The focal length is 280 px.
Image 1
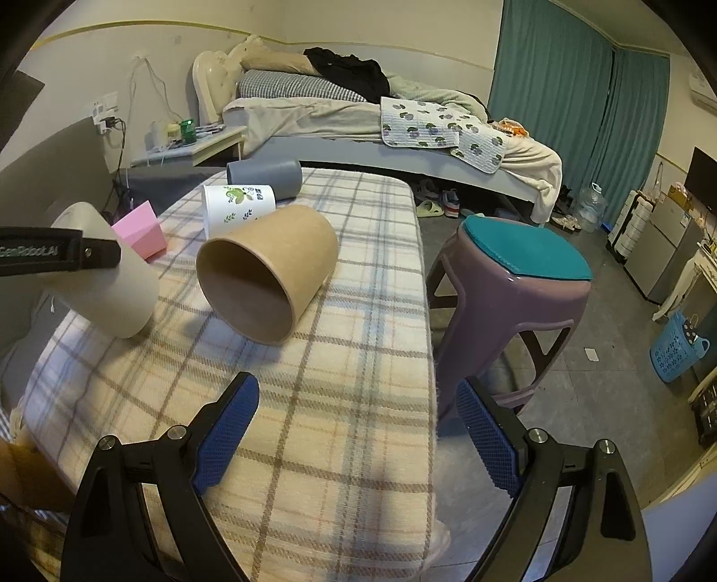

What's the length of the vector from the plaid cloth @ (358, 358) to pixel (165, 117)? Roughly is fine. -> 154 cm.
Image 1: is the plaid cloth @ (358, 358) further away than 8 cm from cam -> Yes.
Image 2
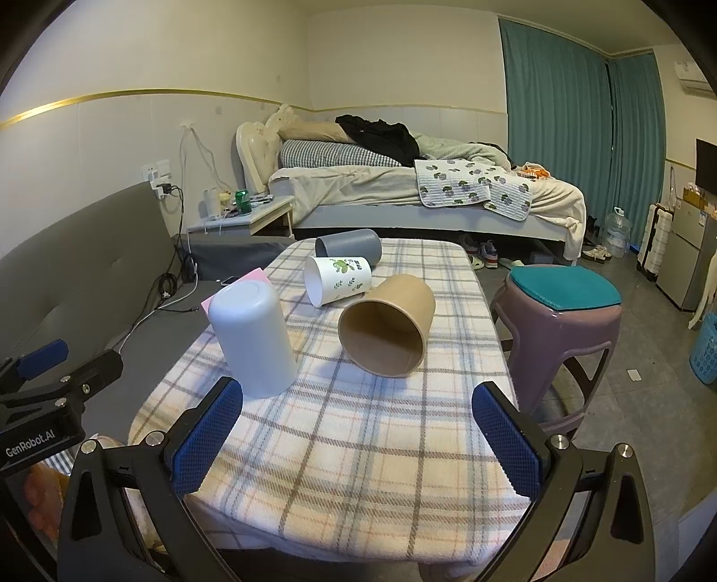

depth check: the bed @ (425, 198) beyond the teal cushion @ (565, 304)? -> Yes.
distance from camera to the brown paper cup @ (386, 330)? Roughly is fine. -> 33 cm.
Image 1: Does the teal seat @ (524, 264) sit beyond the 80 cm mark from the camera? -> No.
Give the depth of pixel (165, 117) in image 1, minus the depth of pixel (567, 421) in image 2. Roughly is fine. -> 38 cm.
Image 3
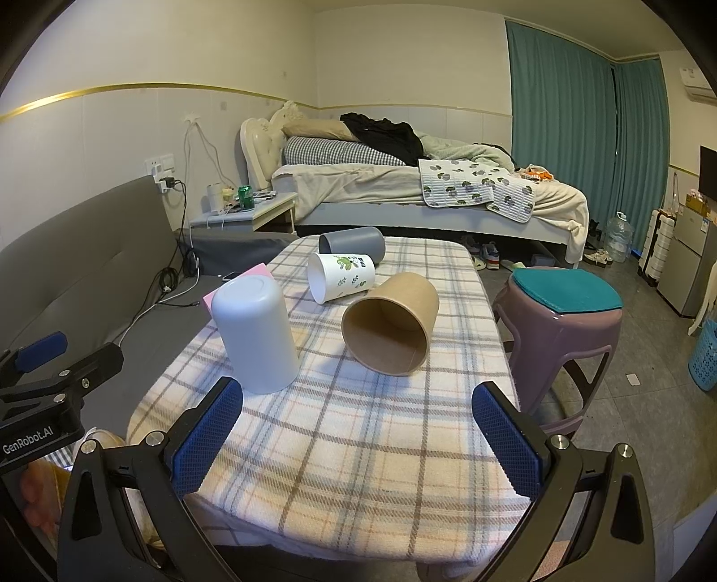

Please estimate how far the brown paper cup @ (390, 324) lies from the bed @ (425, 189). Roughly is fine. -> 126 cm.
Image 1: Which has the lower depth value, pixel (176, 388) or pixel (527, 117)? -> Pixel (176, 388).
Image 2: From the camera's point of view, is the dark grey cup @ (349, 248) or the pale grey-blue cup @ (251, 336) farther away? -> The dark grey cup.
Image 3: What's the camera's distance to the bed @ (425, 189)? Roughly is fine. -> 137 cm.
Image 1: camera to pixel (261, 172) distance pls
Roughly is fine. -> 33 cm.
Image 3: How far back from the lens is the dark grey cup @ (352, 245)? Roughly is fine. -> 44 cm.
